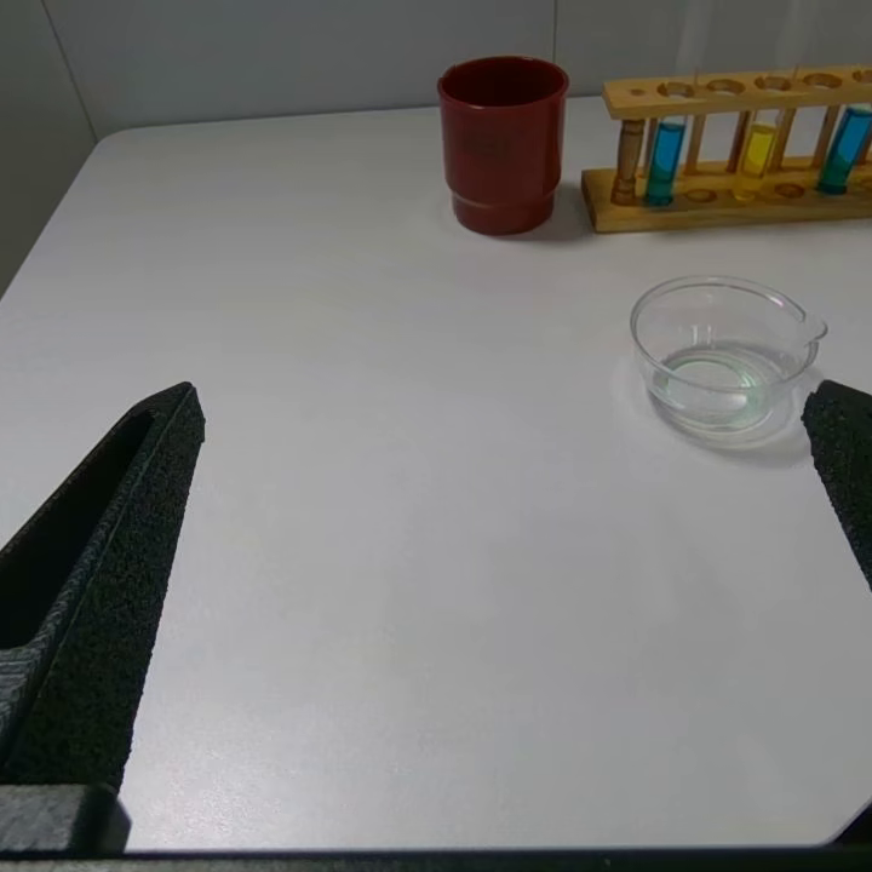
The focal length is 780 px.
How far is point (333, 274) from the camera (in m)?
0.499
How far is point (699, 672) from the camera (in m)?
0.296
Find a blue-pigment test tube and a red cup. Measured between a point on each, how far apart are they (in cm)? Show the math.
Blue-pigment test tube: pixel (856, 122), depth ≈ 47.3 cm
Red cup: pixel (517, 131), depth ≈ 46.4 cm
Difference in the image plane ≈ 20.8 cm
Depth difference = 47.3 - 46.4 = 0.9 cm
Straight-line distance = sqrt(difference in the image plane^2 + depth difference^2) = sqrt(20.8^2 + 0.9^2) = 20.8 cm
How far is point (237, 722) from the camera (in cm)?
29.2
